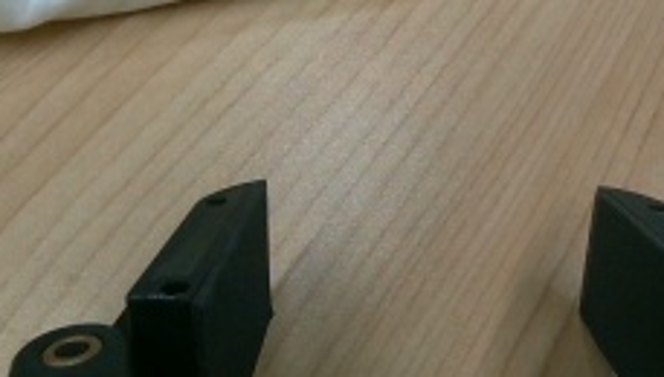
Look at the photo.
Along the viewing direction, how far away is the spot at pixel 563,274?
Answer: 0.110 m.
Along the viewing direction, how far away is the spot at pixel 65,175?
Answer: 0.127 m.
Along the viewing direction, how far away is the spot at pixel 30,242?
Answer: 0.120 m.
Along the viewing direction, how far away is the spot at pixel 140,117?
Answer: 0.133 m.
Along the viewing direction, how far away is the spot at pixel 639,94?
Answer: 0.129 m.
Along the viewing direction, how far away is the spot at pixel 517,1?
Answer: 0.144 m.
